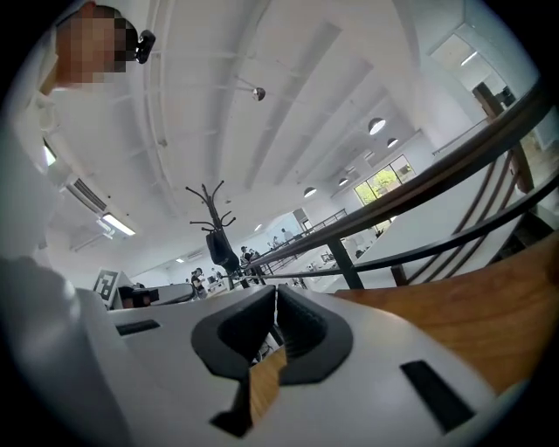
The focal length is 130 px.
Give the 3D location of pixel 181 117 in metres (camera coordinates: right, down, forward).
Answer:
(-1.805, -1.929, 1.687)

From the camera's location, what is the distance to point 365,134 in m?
4.22

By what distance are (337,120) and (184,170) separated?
4771 mm

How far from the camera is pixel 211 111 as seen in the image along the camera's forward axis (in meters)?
1.94

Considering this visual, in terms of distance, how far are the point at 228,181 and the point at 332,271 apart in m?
4.48

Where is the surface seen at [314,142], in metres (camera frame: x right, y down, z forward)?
(1.205, -2.863, 4.220)

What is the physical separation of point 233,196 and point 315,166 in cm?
378.5

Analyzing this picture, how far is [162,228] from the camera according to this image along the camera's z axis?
3576mm

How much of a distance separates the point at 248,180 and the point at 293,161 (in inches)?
74.56

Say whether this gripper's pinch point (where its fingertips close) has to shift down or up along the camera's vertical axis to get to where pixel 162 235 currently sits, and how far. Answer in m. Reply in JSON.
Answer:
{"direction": "down", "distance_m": 0.358}

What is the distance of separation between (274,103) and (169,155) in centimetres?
257.7

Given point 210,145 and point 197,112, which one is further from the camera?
point 210,145

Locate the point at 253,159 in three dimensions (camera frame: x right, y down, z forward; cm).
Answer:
(-84.3, -203.5, 394.2)

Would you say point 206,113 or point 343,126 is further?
point 343,126

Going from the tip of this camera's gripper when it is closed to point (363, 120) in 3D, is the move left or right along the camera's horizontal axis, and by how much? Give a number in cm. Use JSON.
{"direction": "right", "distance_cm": 305.2}

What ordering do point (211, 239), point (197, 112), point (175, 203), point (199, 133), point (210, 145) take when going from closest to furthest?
point (211, 239) < point (197, 112) < point (199, 133) < point (210, 145) < point (175, 203)

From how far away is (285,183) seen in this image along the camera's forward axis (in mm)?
6209

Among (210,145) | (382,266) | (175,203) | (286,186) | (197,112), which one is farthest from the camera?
(286,186)

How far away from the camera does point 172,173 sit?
2532 mm

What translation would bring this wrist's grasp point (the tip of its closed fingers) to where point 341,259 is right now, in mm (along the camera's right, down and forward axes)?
(306, 126, 489)

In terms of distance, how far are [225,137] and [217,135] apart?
230mm

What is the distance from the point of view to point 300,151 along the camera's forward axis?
4480mm

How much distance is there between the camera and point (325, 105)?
9.406ft

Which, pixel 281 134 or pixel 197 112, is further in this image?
pixel 281 134

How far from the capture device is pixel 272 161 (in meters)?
4.48

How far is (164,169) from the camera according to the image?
7.086 feet

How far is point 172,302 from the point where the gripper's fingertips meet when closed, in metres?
0.18
